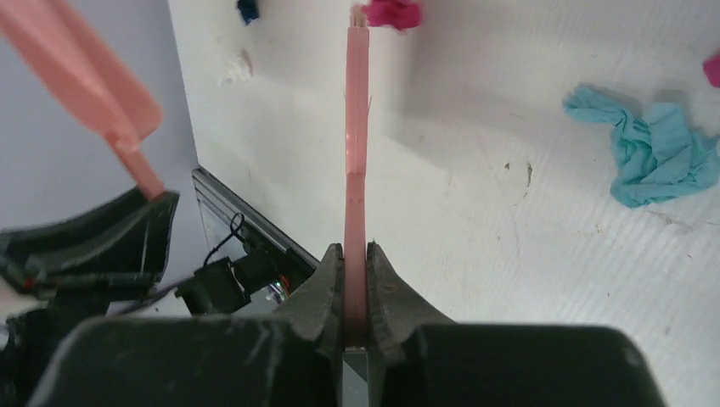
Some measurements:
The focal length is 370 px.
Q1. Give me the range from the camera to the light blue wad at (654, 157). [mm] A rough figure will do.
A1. 196 mm

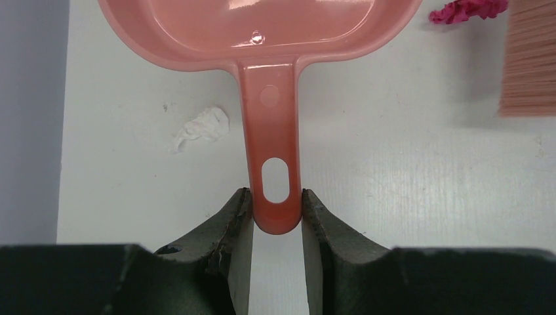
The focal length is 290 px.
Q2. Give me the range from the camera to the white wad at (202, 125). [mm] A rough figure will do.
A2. 333 mm

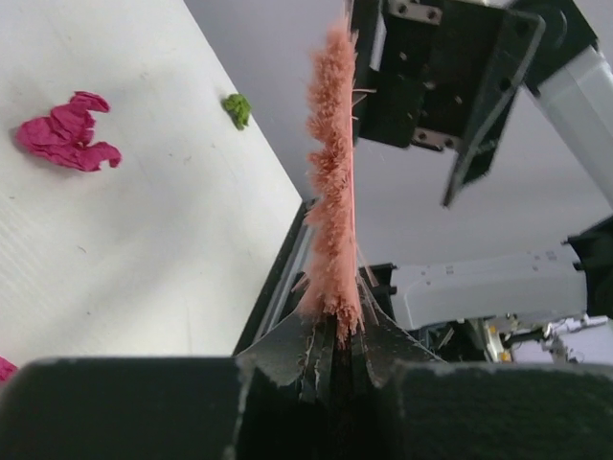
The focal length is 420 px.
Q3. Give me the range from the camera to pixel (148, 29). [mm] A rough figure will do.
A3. 502 mm

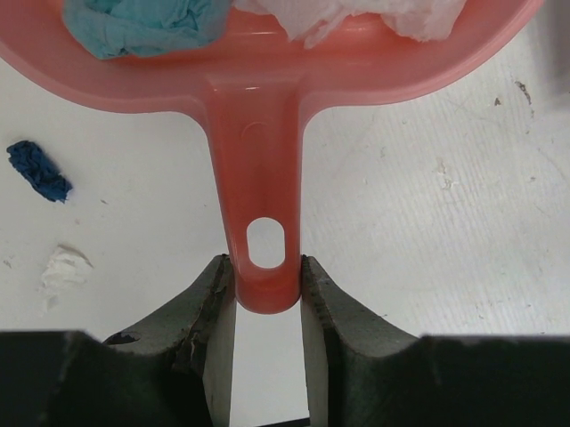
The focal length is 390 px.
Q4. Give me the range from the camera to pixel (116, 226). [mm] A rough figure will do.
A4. 329 mm

